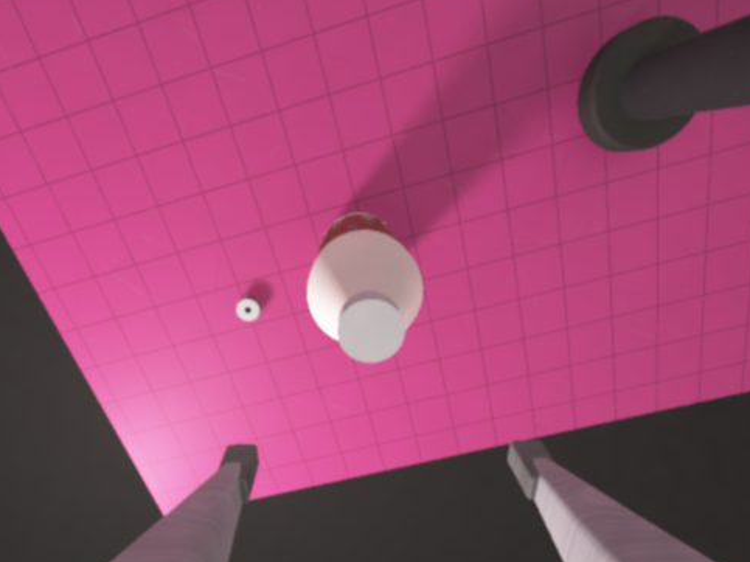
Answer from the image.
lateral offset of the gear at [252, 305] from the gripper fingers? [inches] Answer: left by 3.8 in
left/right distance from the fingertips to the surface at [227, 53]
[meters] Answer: left by 0.102 m
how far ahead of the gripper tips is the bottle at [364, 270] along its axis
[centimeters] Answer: approx. 10.8 cm
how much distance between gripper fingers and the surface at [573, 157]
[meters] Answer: approx. 0.345 m
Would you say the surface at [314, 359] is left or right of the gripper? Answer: left
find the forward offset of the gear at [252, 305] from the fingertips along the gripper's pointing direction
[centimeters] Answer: approx. 26.8 cm
